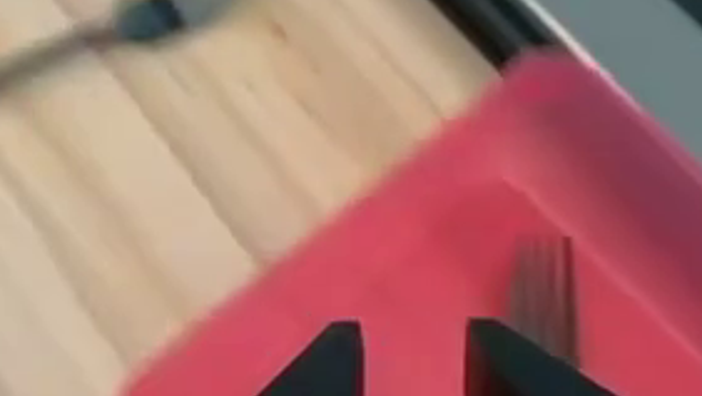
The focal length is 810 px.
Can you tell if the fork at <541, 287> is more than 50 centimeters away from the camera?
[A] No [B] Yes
[A]
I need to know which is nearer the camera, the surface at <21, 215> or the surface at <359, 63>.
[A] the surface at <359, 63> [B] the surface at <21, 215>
[B]
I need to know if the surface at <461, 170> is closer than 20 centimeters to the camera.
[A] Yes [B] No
[B]
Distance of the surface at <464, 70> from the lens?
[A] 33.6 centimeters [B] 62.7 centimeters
[A]
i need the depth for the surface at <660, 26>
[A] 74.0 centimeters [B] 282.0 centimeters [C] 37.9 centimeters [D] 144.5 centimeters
[D]
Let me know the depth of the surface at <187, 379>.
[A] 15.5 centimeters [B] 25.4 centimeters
[B]
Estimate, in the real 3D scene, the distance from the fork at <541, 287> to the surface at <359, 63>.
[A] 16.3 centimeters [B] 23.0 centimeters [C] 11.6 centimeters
[C]
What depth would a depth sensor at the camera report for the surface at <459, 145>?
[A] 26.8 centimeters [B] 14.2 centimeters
[A]
